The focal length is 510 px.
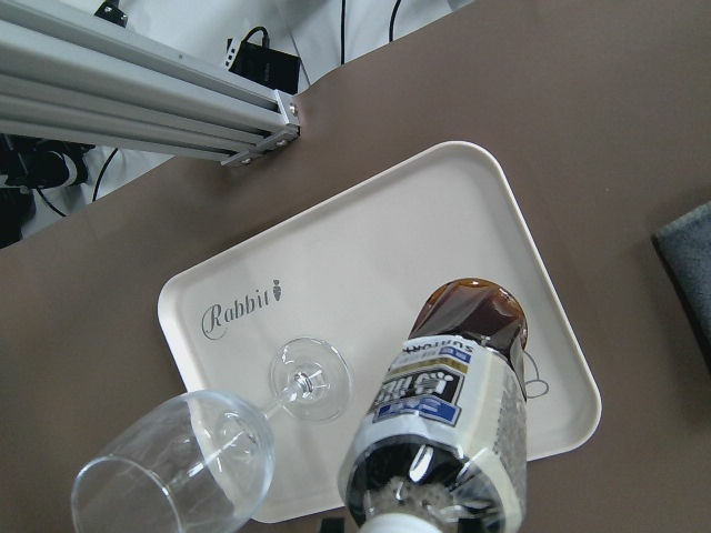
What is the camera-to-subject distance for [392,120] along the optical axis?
1.199ft

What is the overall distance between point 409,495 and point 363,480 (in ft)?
0.054

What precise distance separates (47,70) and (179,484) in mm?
179

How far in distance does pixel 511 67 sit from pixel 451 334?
195 millimetres

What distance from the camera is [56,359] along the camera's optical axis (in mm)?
507

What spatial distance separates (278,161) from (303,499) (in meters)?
0.276

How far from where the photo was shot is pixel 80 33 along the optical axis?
0.210 m

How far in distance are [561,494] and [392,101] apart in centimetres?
29.9

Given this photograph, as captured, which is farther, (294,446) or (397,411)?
(294,446)

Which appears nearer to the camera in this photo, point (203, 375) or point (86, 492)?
point (86, 492)

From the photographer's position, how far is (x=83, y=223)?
18.66 inches

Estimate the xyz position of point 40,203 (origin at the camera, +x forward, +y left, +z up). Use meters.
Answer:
(0.625, 0.386, 0.075)

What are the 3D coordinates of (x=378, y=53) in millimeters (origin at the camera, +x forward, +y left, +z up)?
(363, -15, 149)

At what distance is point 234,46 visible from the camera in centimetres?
44.7

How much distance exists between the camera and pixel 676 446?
1.077 feet

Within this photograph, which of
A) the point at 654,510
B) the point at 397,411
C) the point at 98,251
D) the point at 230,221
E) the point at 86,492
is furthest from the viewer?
the point at 98,251

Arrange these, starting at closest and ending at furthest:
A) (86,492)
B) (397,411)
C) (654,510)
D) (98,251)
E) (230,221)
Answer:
(397,411)
(86,492)
(654,510)
(230,221)
(98,251)

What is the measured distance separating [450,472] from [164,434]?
0.141 meters

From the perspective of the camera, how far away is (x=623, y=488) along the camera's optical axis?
34.2 centimetres

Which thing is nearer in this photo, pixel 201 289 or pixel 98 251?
pixel 201 289

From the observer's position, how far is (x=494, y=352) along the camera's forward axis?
23.0 cm

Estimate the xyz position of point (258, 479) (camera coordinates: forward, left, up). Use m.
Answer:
(0.265, 0.051, -0.111)

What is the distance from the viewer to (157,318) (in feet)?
1.503
